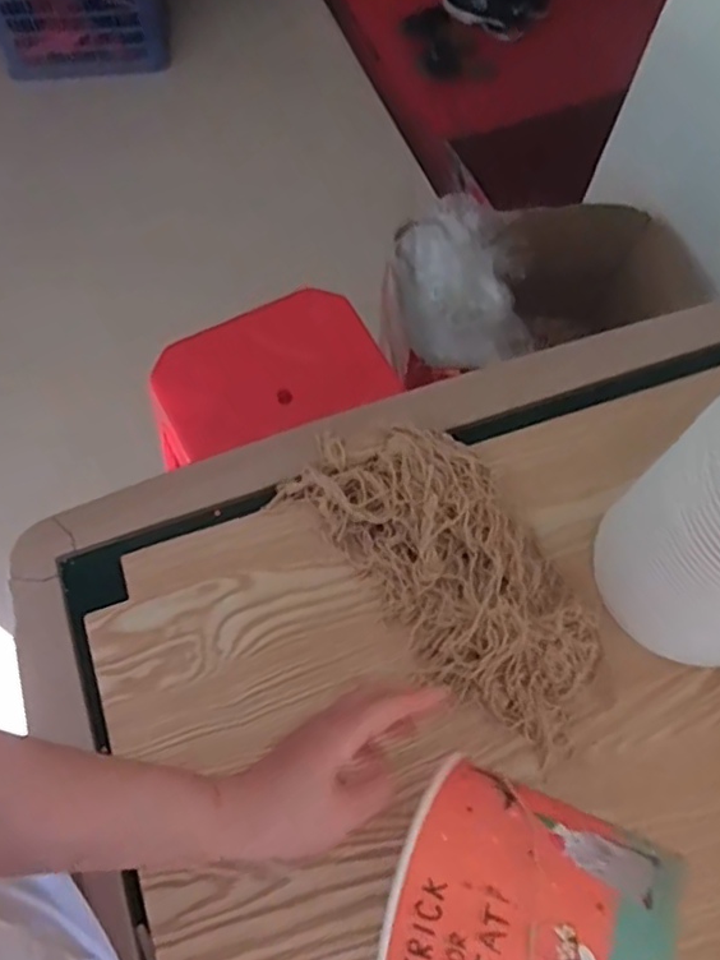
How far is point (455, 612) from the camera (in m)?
0.588
